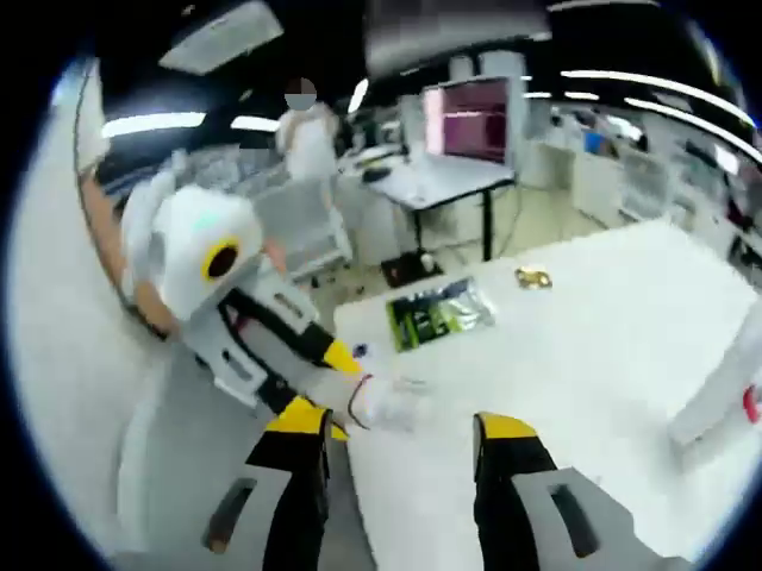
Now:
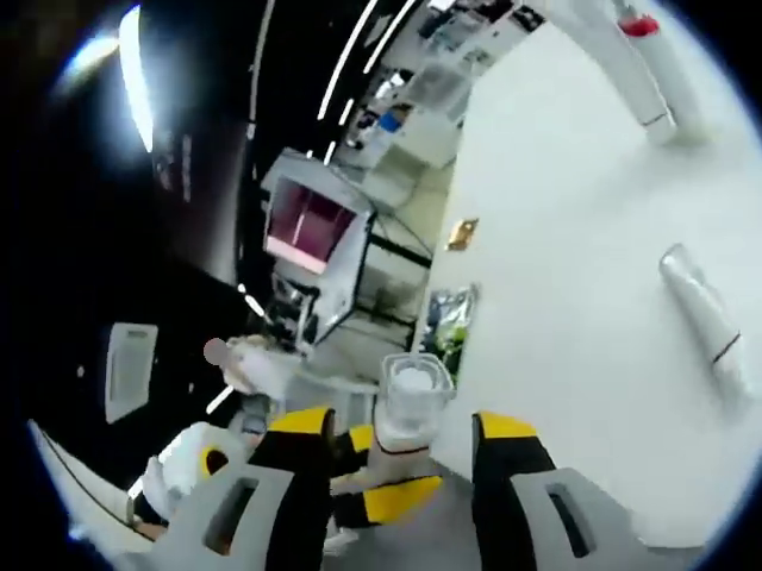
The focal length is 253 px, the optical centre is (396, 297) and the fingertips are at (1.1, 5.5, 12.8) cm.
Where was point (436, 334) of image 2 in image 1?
[439, 303]
